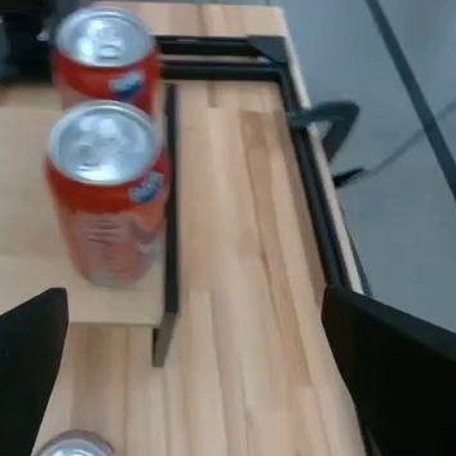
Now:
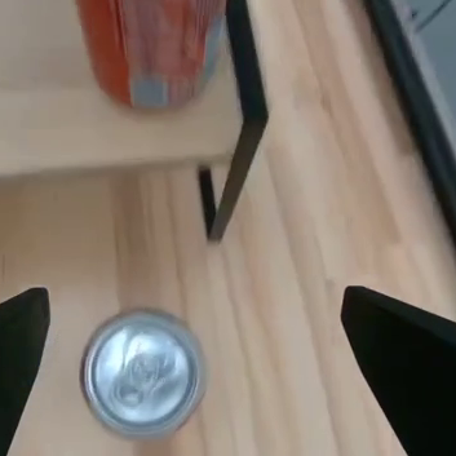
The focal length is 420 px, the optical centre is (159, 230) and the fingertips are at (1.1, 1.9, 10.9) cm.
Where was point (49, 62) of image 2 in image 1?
[33, 239]
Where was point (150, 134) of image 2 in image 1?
[103, 301]
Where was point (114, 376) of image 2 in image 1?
out of view
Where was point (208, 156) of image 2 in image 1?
[143, 324]
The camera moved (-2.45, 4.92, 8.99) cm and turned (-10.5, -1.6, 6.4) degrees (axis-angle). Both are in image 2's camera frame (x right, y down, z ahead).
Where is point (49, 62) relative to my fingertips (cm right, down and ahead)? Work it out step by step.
Match in image 1: (33, 239)
Lens distortion: small
Corrected for the turn = (33, 239) rotated by (10.5, 1.6, -6.4) degrees = (42, 175)
Shift in y = 175 − 62 = 113 px
Pixels from centre = 175 − 230 = -55 px
Depth = (focal length × move down − pixels from centre × move ahead) ÷ shift = (420 × 4.92 − (-55) × 8.99) ÷ 113 = (2066.4 − (-494.45)) ÷ 113 = 2560.85 ÷ 113 = 22.7 cm
Right of the camera = (x − centre x) × depth ÷ focal length = (49 − 159) × 22.7 ÷ 420 = -5.9 cm
Down from the camera = (y − centre y) × depth ÷ focal length = (62 − 230) × 22.7 ÷ 420 = -9.1 cm
Offset = (right, down, depth) − fingertips = (-5.9, -9.1, 22.7) − (1.1, 1.9, 10.9) = (-7.0, -11.0, 11.8) cm
Would closing now pinch that exact spot? no
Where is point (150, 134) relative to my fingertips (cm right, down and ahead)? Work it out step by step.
Match in image 1: (103, 301)
Lens distortion: small
Corrected for the turn = (103, 301) rotated by (10.5, 1.6, -6.4) degrees = (120, 228)
Shift in y = 228 − 134 = 94 px
Pixels from centre = 228 − 230 = -2 px
Depth = (focal length × move down − pixels from centre × move ahead) ÷ shift = (420 × 4.92 − (-2) × 8.99) ÷ 94 = (2066.4 − (-17.98)) ÷ 94 = 2084.38 ÷ 94 = 22.2 cm
Right of the camera = (x − centre x) × depth ÷ focal length = (150 − 159) × 22.2 ÷ 420 = -0.5 cm
Down from the camera = (y − centre y) × depth ÷ focal length = (134 − 230) × 22.2 ÷ 420 = -5.1 cm
Offset = (right, down, depth) − fingertips = (-0.5, -5.1, 22.2) − (1.1, 1.9, 10.9) = (-1.6, -7.0, 11.3) cm
Would closing now pinch that exact spot? no
